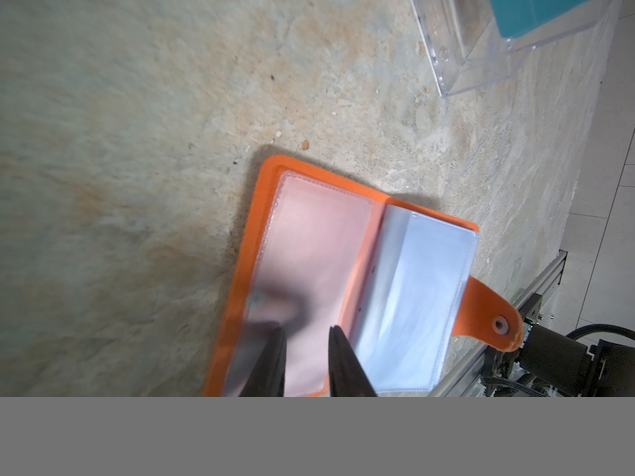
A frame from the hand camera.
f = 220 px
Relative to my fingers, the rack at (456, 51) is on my right.
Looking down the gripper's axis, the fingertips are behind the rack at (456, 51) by 10 centimetres.
